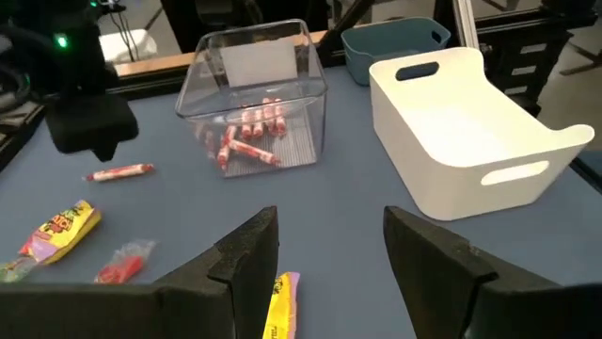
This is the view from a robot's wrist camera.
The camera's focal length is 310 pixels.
Would a small pan to the right move the yellow packet at 61,232 closer to the edge of the picture?
yes
To make the striped pink-red candy roll at 239,146 bump the yellow packet at 61,232 by a sideways shove, should the shove go leftward or rightward, as the camera sees it?
leftward
Discarding the one that sits lower in the picture, which of the yellow packet at 61,232 or the striped pink-red candy roll at 239,146 is kept?
the striped pink-red candy roll
